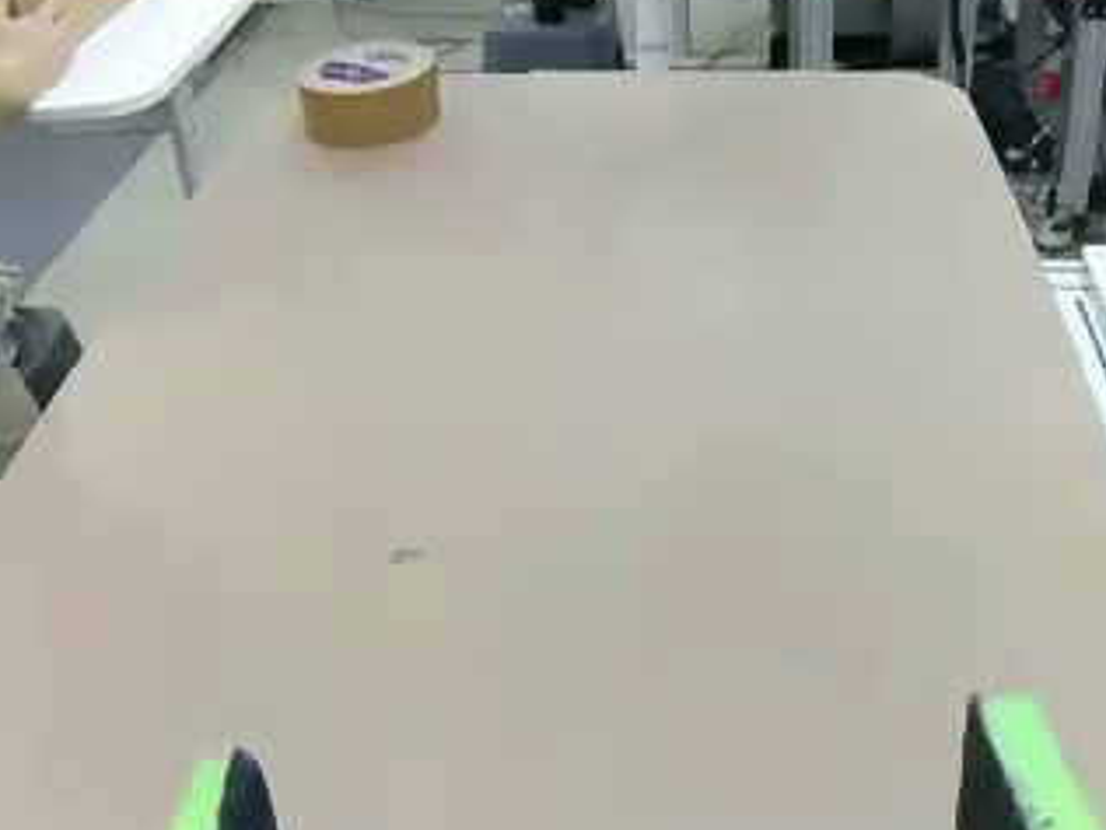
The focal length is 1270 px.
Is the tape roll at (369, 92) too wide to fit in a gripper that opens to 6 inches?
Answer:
no
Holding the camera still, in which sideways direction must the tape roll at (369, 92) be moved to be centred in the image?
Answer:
right
